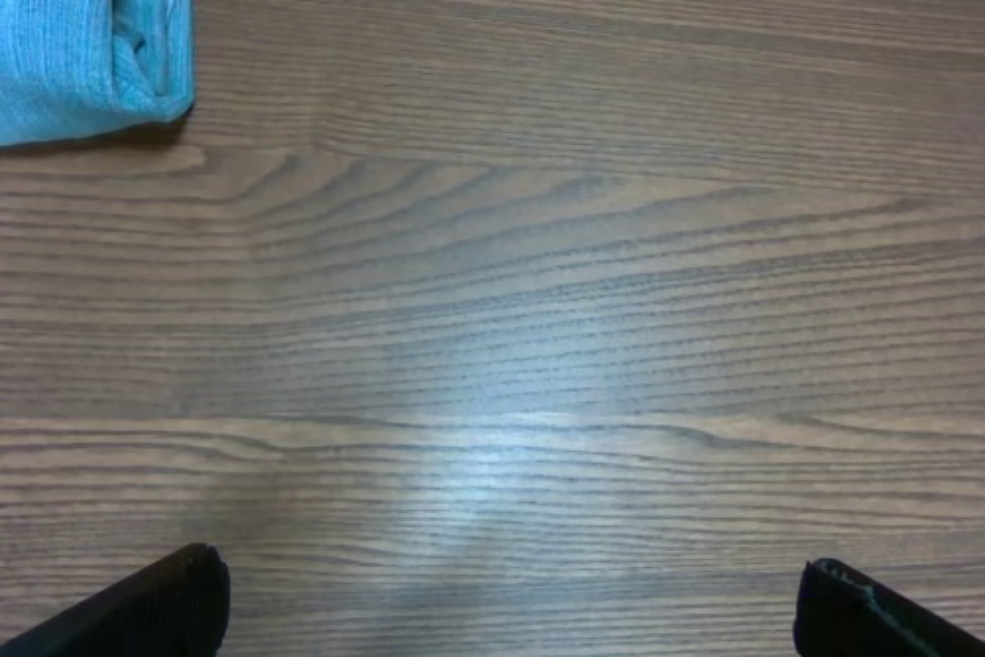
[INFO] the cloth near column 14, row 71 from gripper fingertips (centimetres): 26.7
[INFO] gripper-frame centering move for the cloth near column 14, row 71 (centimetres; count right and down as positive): [-18.4, -6.4]
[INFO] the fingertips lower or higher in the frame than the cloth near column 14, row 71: lower
